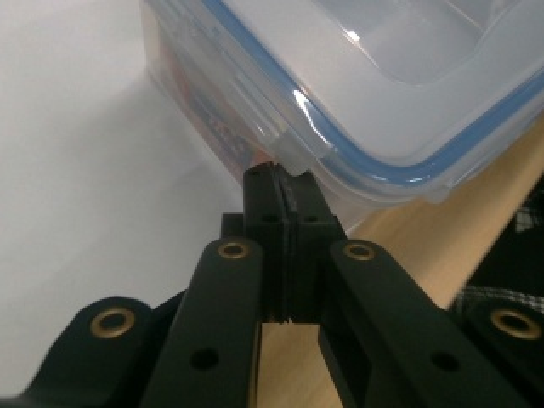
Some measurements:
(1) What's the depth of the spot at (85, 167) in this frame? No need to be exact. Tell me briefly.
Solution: The camera sees the spot at (85, 167) at a depth of 14 cm.
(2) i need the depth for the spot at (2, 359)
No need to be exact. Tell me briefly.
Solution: The distance from the camera to the spot at (2, 359) is 11 cm.
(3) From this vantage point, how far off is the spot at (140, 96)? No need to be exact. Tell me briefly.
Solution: The estimated depth of the spot at (140, 96) from the camera is 15 cm.
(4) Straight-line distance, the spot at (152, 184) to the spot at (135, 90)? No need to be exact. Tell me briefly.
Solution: The spot at (152, 184) and the spot at (135, 90) sit about 5 cm from each other.
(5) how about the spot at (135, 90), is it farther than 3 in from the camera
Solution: Yes
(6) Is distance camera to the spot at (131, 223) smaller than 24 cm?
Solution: Yes
